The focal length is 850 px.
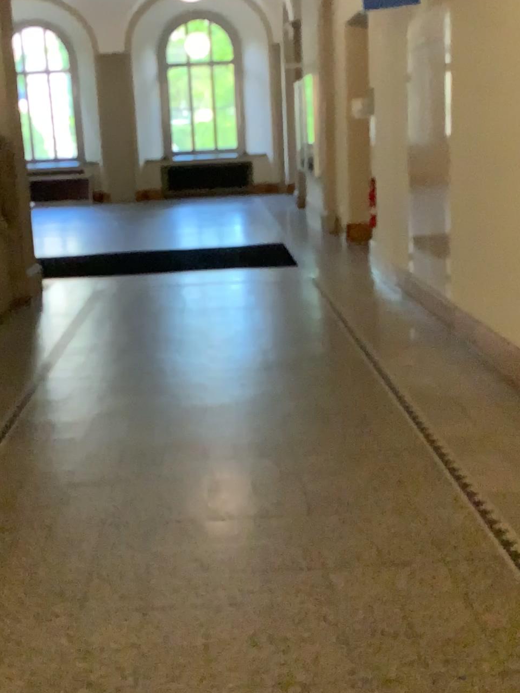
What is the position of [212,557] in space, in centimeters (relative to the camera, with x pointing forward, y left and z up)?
(304, 17, -73)

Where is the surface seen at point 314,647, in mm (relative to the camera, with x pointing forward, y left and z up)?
(2537, -152, -853)

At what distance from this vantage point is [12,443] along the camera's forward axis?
165 inches

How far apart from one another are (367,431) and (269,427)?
1.56 ft

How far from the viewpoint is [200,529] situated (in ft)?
10.7

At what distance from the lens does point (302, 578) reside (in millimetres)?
2896

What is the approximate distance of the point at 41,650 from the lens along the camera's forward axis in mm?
2544

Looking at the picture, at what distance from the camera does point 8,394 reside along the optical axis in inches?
195

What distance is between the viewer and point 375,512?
3332 millimetres

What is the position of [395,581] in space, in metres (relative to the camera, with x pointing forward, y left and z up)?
(2.86, -0.43, -0.75)

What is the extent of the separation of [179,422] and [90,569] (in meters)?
1.44

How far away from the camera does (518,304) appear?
4533mm

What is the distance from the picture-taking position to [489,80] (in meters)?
4.69

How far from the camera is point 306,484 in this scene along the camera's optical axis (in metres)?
3.60
